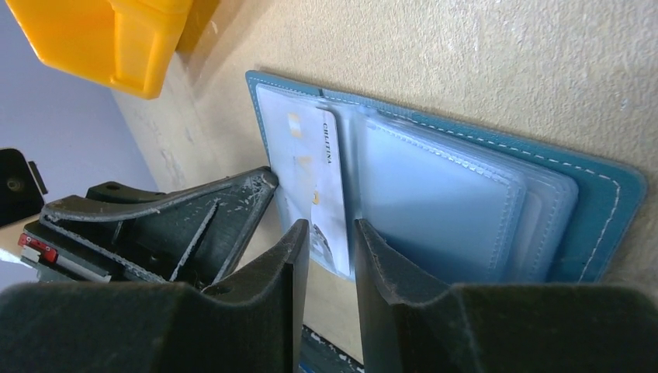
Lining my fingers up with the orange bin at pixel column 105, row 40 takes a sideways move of 152 millimeters left.
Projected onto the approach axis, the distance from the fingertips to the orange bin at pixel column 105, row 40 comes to 136 millimeters.
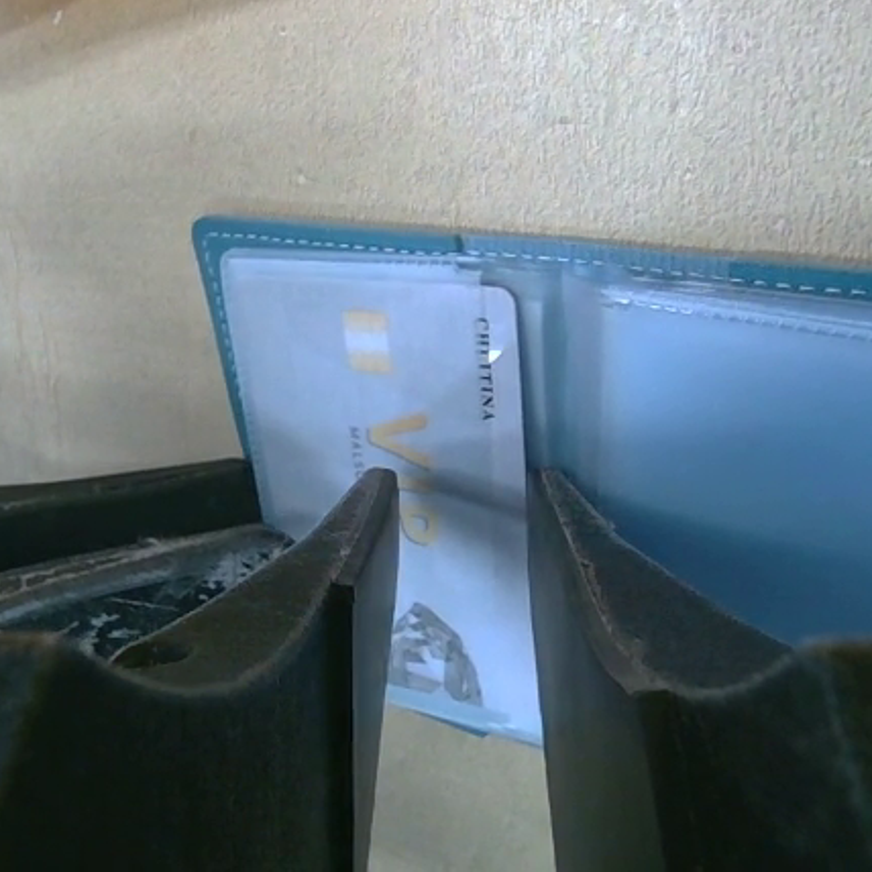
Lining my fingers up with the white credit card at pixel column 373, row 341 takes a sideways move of 15 millimeters left.
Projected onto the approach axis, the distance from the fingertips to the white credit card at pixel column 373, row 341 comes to 22 millimeters.
